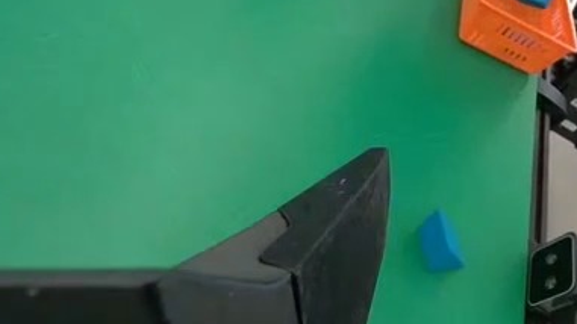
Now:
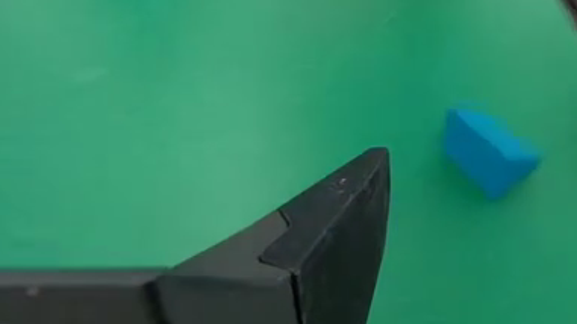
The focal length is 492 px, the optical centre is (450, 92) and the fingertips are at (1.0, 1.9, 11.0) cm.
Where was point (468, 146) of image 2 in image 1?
[432, 230]
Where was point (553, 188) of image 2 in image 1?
[464, 289]
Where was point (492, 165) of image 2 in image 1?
[439, 251]
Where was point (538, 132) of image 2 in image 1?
[472, 248]
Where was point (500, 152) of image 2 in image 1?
[447, 244]
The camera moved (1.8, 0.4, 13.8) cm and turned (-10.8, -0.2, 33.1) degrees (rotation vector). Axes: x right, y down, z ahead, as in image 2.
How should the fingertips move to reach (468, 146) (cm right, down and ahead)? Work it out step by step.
Match in image 1: (432, 230)
Lens distortion: small, but the shift is too small to rely on once the turn is undone
Depth by eye ≈ 18.8 cm
Right of the camera = (x − centre x) × depth / focal length = (468 − 450) × 18.8 / 492 = 0.7 cm
Down from the camera = (y − centre y) × depth / focal length = (146 − 92) × 18.8 / 492 = 2.1 cm
Offset = (right, down, depth) − fingertips = (0.7, 2.1, 18.8) − (1.0, 1.9, 11.0) = (-0.3, 0.2, 7.8) cm
Between the fingers? no
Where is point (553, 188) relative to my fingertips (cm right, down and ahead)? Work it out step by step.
Match in image 1: (464, 289)
Lens distortion: small
With the camera's turn undone = (464, 289) rotated by (10.8, 0.2, -33.1) degrees = (540, 155)
Parallax in y = 155 − 188 = -33 px
Pixels from centre = 155 − 92 = 63 px
Depth = (focal length × move down − pixels from centre × move ahead) / parallax = (492 × 0.4 − 63 × 13.8) / (-33) = (196.8 − 869.4) / (-33) = -672.6 / (-33) = 20.4 cm
Right of the camera = (x − centre x) × depth / focal length = (553 − 450) × 20.4 / 492 = 4.3 cm
Down from the camera = (y − centre y) × depth / focal length = (188 − 92) × 20.4 / 492 = 4.0 cm
Offset = (right, down, depth) − fingertips = (4.3, 4.0, 20.4) − (1.0, 1.9, 11.0) = (3.3, 2.1, 9.4) cm
Between the fingers? no
